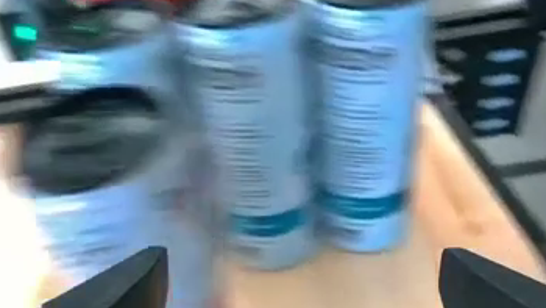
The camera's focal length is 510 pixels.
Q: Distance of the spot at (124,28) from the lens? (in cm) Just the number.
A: 22.0
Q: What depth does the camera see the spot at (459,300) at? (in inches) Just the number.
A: 3.8
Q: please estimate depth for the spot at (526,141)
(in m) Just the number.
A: 1.874
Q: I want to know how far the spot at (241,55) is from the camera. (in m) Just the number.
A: 0.213
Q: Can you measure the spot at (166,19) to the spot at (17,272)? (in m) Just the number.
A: 0.403
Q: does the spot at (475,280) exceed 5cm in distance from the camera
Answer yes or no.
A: yes
